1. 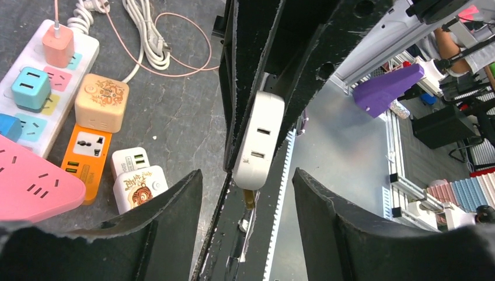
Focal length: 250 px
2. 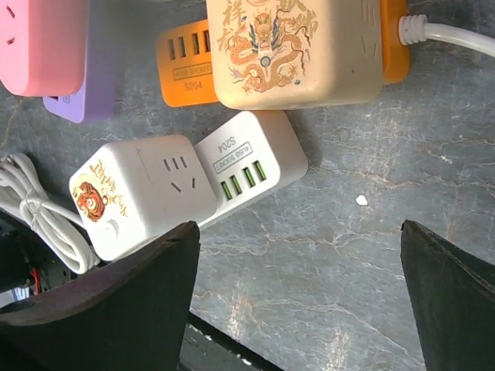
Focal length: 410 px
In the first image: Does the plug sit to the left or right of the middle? left
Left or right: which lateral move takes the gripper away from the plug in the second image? right
